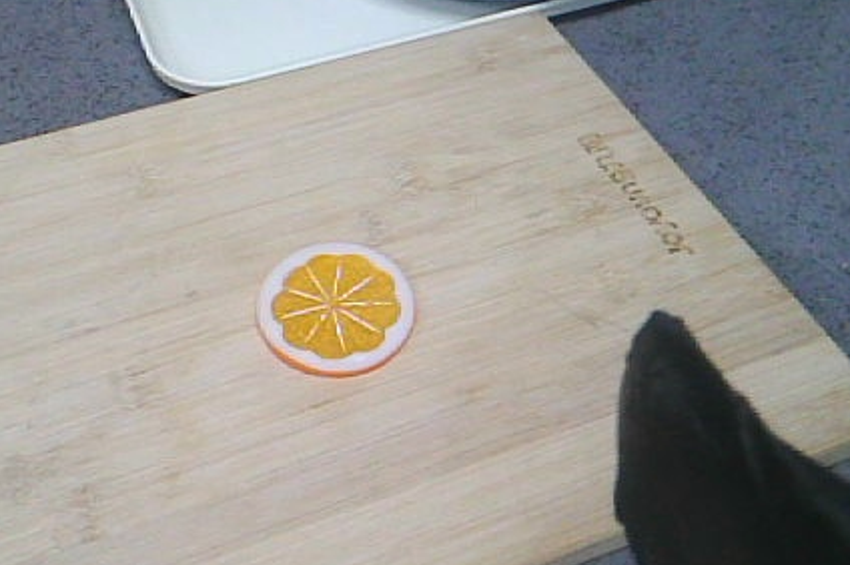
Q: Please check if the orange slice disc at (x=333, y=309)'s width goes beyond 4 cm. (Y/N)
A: Y
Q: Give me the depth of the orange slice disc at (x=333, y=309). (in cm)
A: 35.1 cm
